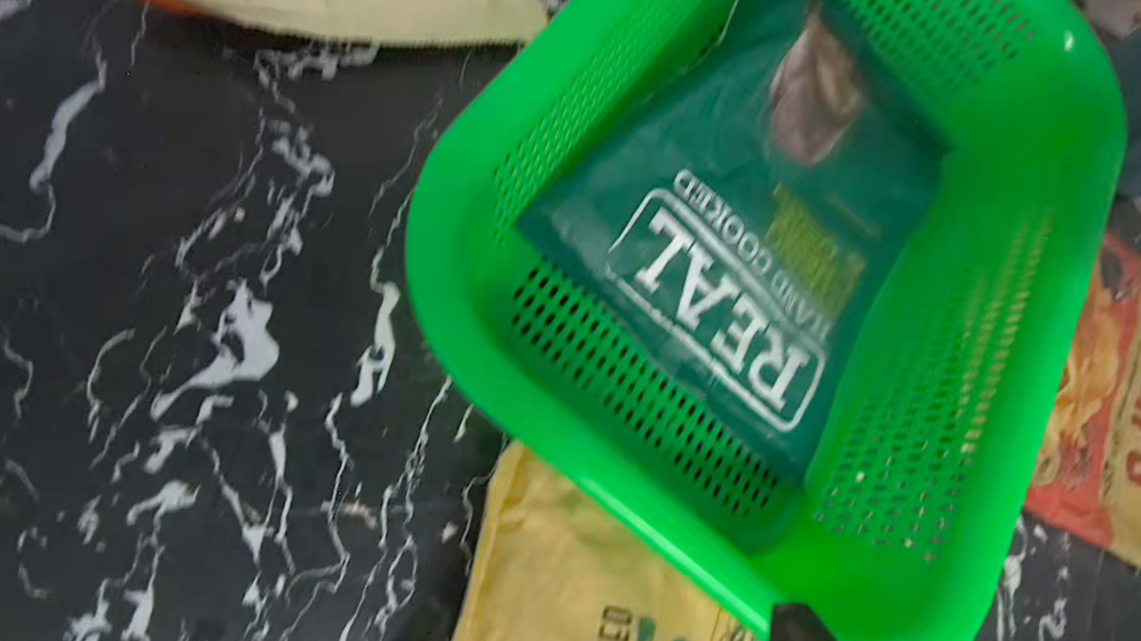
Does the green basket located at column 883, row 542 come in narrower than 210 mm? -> no
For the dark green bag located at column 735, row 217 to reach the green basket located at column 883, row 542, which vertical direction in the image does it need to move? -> down
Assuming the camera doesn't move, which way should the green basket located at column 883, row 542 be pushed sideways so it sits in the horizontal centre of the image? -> left
